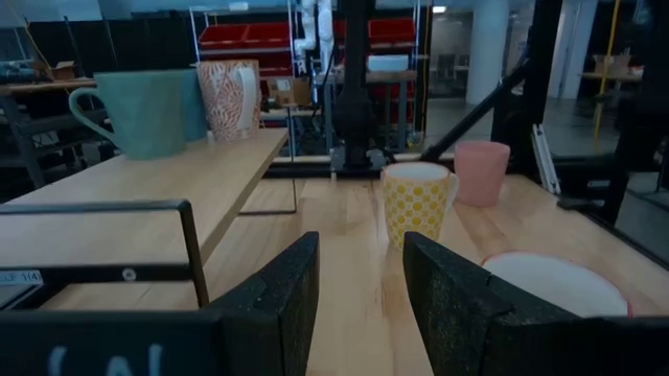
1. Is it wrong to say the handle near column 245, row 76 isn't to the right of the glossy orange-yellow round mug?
no
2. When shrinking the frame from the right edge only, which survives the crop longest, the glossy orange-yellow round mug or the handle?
the handle
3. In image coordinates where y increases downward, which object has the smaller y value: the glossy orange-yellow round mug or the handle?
the handle
